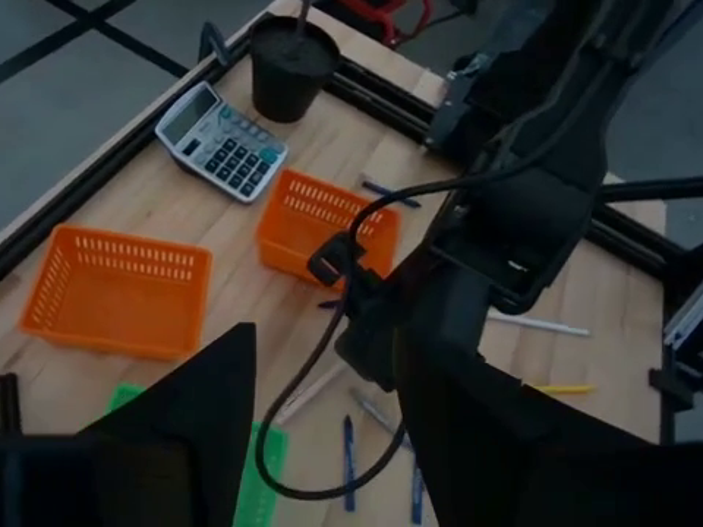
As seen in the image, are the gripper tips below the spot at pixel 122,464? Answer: No.
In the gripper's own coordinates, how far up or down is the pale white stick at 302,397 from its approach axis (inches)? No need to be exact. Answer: Shift 9 inches down.
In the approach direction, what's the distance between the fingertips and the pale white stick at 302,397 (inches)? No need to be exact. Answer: That'd be 12 inches.
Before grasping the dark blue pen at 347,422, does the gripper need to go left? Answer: no
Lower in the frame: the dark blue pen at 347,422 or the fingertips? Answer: The dark blue pen at 347,422 is lower in the frame.
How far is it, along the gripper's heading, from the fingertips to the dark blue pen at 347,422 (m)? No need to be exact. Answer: Roughly 0.30 metres ahead of the tips.
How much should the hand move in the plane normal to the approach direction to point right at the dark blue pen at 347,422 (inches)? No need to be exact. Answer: Move the gripper 2 inches right and 10 inches down.
